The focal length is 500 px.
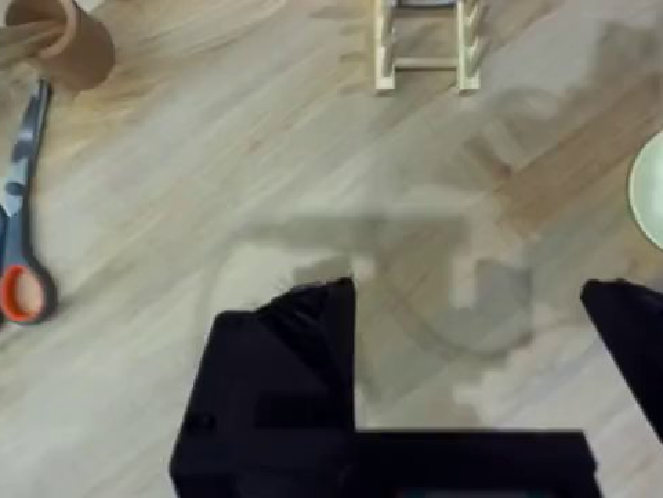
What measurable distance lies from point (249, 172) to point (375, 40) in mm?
151

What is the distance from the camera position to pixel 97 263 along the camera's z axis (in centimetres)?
41.5

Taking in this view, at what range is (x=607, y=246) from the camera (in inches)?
15.79

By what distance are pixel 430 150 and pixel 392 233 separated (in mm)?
75

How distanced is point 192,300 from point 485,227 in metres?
0.244

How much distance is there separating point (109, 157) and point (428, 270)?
0.276 meters

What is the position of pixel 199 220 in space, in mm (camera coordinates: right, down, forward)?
(-106, -23, 414)

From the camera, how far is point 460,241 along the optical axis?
1.330 ft

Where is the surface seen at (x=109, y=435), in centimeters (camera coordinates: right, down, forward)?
(-17.5, 14.7, 40.5)

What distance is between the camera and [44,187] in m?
0.420

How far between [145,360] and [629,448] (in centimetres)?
39.3

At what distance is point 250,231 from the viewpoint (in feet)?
1.352

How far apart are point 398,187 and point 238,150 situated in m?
0.135

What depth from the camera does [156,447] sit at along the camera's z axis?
403 millimetres

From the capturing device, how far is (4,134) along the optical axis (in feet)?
1.394

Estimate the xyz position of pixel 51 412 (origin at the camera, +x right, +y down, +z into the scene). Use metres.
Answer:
(-0.221, 0.130, 0.407)

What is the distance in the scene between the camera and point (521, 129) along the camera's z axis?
0.410 metres

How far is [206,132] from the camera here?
16.50 inches
